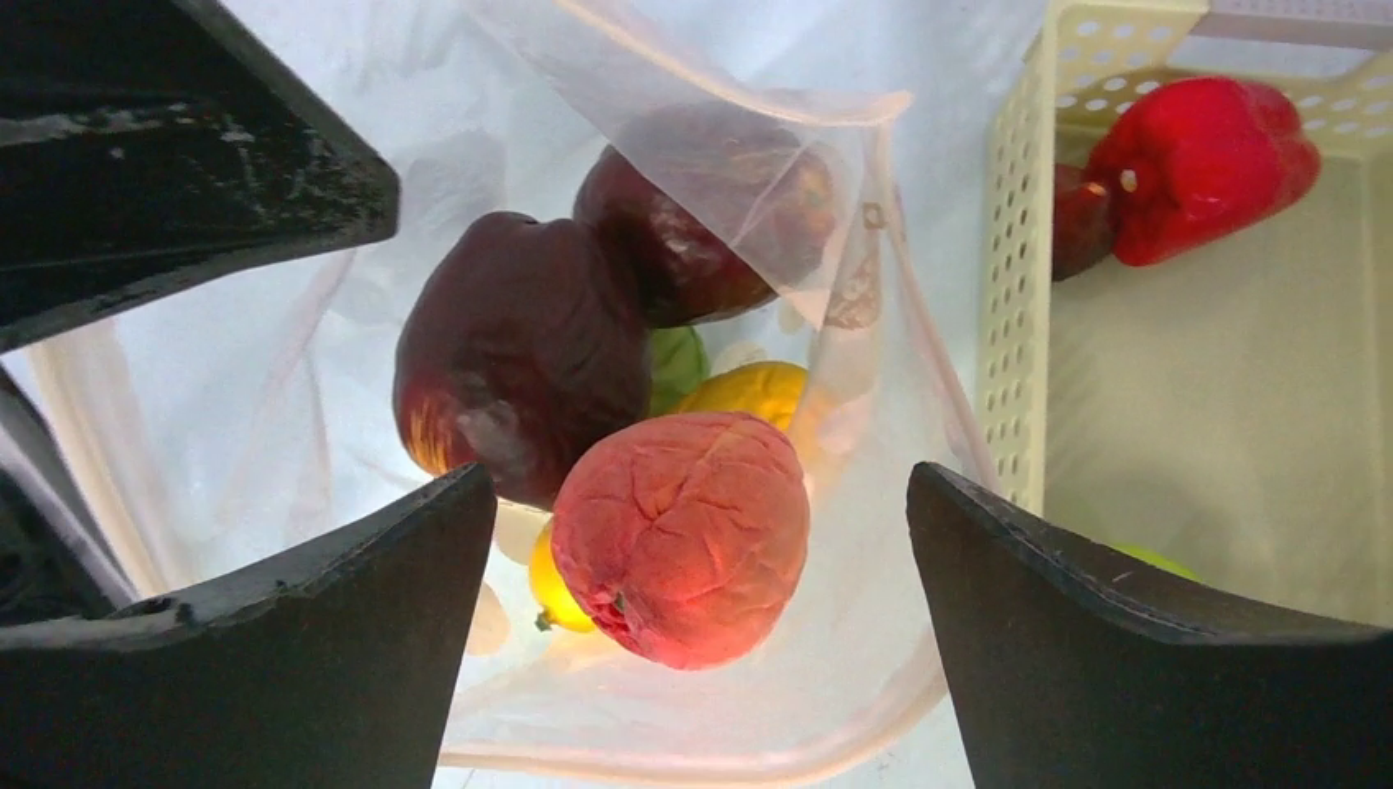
Q1. If the arm drove the camera straight at either of the red wrinkled fruit located at (x=682, y=533) or the red pepper located at (x=1199, y=158) at the same speed, which would leave more time to stop before impact?
A1. the red pepper

Q2. Where should a robot be, right or left of the red pepper located at (x=1199, y=158), to pull it away from the side edge of the picture it's nearest?
A2. left

Q3. If the red wrinkled fruit located at (x=682, y=533) were perfectly sharp in this shot, would any blur on the red pepper located at (x=1199, y=158) come from it being in front of the focus or behind the focus?
A3. behind the focus

Q4. Moving rightward in the image from the red wrinkled fruit located at (x=682, y=533), is the gripper heading away from or toward the red pepper located at (x=1199, y=158)?
A4. toward

